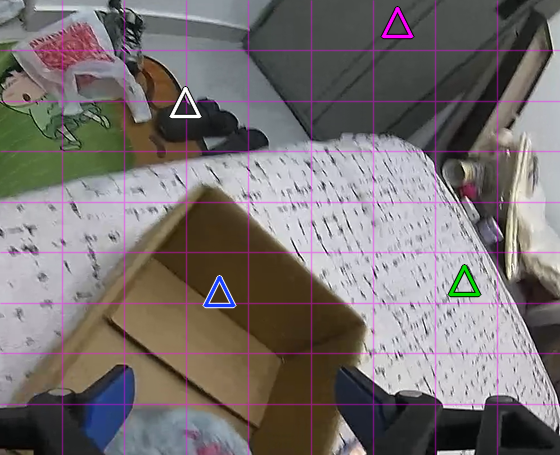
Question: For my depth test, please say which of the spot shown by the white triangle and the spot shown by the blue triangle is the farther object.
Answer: It would be the spot shown by the white triangle.

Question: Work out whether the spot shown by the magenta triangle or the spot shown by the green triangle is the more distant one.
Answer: It would be the spot shown by the magenta triangle.

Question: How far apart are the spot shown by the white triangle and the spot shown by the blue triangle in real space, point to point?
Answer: It comes to 100.0 centimeters.

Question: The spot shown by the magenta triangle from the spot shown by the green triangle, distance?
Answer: Around 97.2 centimeters, point to point.

